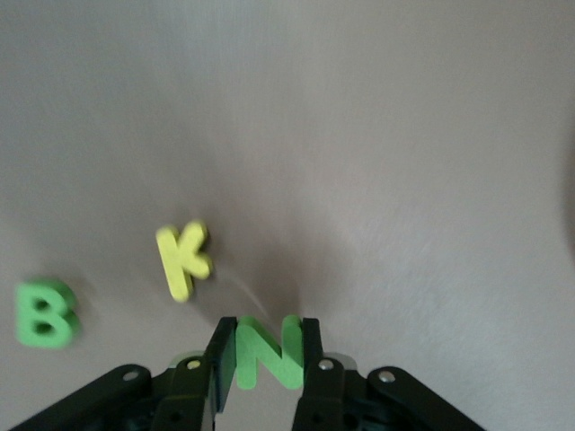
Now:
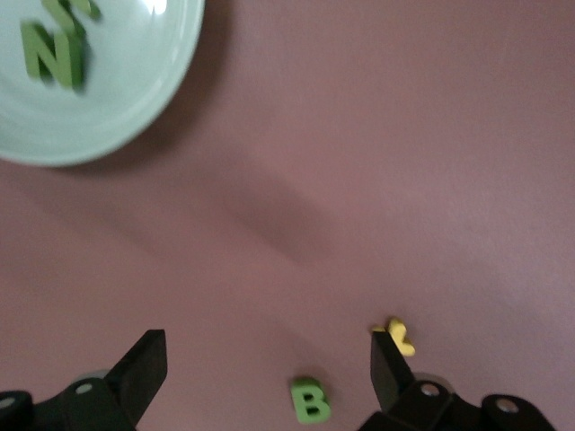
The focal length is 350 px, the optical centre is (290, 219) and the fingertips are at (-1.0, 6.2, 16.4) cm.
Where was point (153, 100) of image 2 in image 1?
out of view
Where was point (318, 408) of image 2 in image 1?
[53, 326]
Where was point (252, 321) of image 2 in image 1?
out of view
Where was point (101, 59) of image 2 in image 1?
out of view
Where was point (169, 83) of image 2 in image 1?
out of view
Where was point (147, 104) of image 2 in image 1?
out of view
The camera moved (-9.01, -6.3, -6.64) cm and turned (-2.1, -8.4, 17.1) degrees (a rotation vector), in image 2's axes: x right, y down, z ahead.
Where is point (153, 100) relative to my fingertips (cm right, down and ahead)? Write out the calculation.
In image 1: out of view, so can't triangulate
Depth ≈ 19.7 cm
Right of the camera = (x − centre x) × depth ÷ focal length = (153 − 290) × 19.7 ÷ 350 = -7.7 cm
Down from the camera = (y − centre y) × depth ÷ focal length = (100 − 219) × 19.7 ÷ 350 = -6.7 cm
Offset = (right, down, depth) − fingertips = (-7.7, -6.7, 19.7) − (-1.0, 6.2, 16.4) = (-6.7, -12.9, 3.3) cm
Would the fingertips close on that exact spot? no
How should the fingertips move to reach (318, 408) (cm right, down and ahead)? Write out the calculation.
In image 1: (53, 326)
Lens distortion: small
With the camera's turn undone = (53, 326) rotated by (2.1, 8.4, -17.1) degrees = (158, 357)
Parallax in x = 158 − 318 = -160 px
Pixels from centre = 158 − 290 = -132 px
Depth = (focal length × move right − pixels from centre × move ahead) ÷ parallax = (350 × (-9.01) − (-132) × (-6.64)) ÷ (-160) = (-3153.5 − 876.48) ÷ (-160) = -4029.98 ÷ (-160) = 25.2 cm
Right of the camera ≈ 2.0 cm
Down from the camera ≈ 13.8 cm
Offset = (right, down, depth) − fingertips = (2.0, 13.8, 25.2) − (-1.0, 6.2, 16.4) = (3.0, 7.6, 8.8) cm
Would the fingertips close on that exact spot? no
